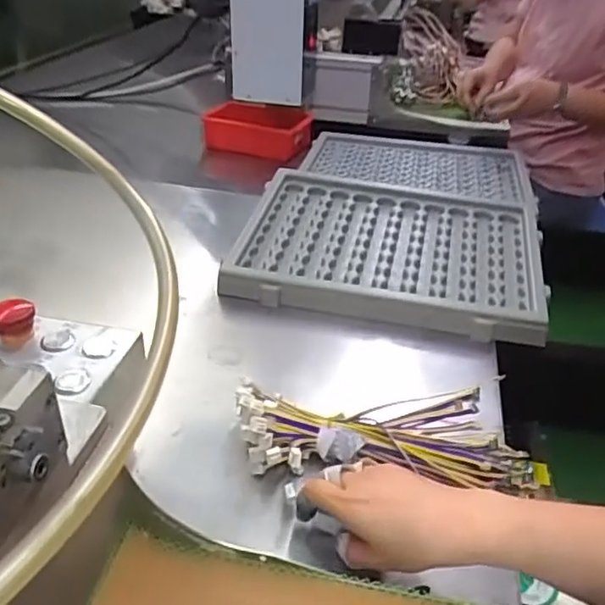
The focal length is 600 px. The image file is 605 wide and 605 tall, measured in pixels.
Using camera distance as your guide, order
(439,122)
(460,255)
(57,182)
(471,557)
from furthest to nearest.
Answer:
1. (439,122)
2. (57,182)
3. (460,255)
4. (471,557)

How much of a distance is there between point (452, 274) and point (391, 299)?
0.117 meters

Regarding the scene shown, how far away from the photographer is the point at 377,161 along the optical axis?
114.9cm

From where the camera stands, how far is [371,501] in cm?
40.9

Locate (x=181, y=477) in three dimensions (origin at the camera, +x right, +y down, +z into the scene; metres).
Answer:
(-0.106, 0.154, 0.527)

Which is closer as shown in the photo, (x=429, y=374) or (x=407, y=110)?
(x=429, y=374)

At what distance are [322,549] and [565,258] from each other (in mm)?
1067

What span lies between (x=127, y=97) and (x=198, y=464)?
1.396 metres

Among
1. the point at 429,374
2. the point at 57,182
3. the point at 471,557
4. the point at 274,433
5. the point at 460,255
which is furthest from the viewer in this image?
the point at 57,182

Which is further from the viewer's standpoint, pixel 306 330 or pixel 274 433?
pixel 306 330

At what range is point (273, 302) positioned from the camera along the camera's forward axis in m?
0.750

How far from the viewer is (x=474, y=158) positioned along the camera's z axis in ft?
3.866

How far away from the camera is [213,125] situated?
1232mm

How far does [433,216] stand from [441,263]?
123mm

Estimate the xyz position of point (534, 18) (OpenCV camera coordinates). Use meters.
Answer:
(0.487, -0.598, 1.262)

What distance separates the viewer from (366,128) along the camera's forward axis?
1.302 m

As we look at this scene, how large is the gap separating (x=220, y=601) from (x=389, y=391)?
374 millimetres

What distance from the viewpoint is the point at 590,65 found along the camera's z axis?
3.888ft

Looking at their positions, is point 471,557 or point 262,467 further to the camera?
point 262,467

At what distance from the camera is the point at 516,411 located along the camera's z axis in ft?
3.130

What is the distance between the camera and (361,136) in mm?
1244

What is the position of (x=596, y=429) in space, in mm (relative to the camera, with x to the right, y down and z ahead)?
(464, 200, 946)

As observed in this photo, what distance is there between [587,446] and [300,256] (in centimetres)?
55.7
